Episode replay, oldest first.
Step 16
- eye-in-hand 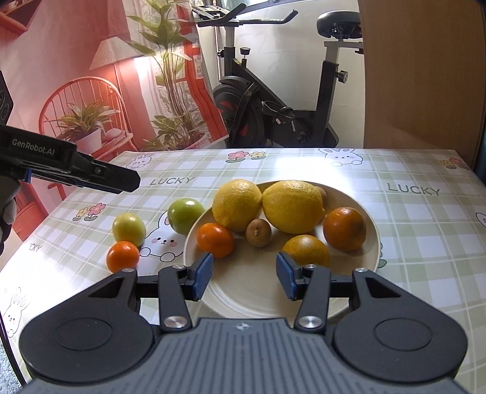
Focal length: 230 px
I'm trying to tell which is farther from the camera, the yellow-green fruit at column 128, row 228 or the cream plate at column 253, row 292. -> the yellow-green fruit
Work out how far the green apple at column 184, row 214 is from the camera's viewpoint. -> 0.253m
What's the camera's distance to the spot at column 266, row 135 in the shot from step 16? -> 1.224m
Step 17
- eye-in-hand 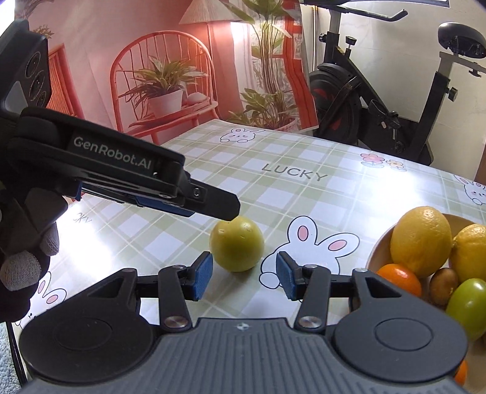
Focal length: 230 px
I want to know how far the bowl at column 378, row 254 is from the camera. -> 0.152m
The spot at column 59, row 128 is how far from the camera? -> 0.063m
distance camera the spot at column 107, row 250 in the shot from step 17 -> 0.225m
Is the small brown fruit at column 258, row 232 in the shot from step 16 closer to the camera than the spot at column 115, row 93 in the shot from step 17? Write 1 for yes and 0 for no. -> 1
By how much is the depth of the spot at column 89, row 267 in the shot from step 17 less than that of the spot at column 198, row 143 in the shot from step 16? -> 0.957m
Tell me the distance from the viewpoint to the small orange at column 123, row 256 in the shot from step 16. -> 0.220m
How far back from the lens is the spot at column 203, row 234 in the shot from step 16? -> 0.223m
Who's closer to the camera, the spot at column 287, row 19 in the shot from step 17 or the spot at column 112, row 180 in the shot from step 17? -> the spot at column 112, row 180 in the shot from step 17
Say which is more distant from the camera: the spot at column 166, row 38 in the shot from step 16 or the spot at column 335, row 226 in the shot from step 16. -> the spot at column 166, row 38 in the shot from step 16
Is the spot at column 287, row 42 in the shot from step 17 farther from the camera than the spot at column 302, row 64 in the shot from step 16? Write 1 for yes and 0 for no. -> 0
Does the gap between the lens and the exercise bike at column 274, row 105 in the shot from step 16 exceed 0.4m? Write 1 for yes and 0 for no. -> 1
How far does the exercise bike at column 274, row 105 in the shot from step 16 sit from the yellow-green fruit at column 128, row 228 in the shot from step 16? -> 0.785m
